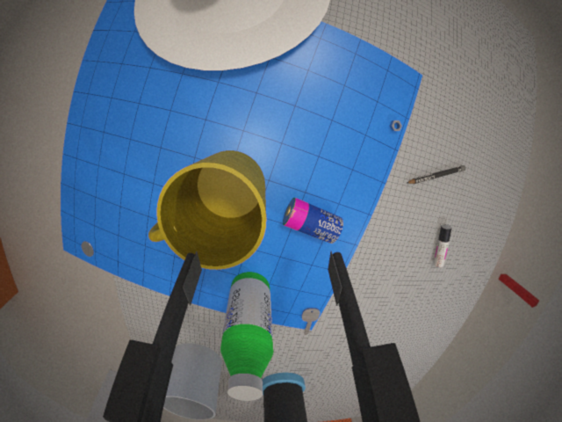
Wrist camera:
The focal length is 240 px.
- Depth reading at the pencil seen at (436,175)?
- 26.9 cm
- closer one? the bottle seen at (248,335) / the coin seen at (87,249)
- the bottle
- I'd like the distance from the camera to the battery seen at (313,221).
- 25.0 cm
- Estimate the distance from the camera to the nut seen at (398,126).
- 25.1 cm
- Answer this for the image: the key seen at (310,317) closer to the camera than the mug seen at (213,210)?
- no
- Estimate how far from the lens pixel (123,79) is.
- 21.1 cm
- Would you say pixel (142,265) sits under 15 cm away from the camera?
- no
